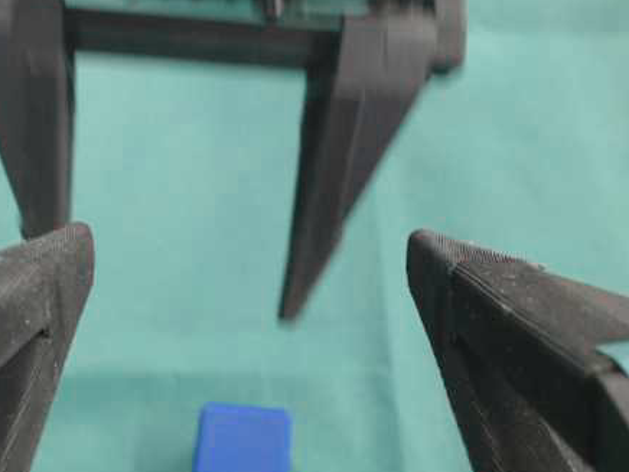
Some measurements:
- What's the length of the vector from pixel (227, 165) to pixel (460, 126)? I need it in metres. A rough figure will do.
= 0.15
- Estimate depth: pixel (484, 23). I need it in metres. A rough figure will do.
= 0.62
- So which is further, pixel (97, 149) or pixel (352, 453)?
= pixel (97, 149)
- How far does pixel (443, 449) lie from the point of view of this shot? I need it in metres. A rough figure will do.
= 0.44
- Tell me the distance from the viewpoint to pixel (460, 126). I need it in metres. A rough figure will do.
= 0.56
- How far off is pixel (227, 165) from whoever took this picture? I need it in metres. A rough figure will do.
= 0.53
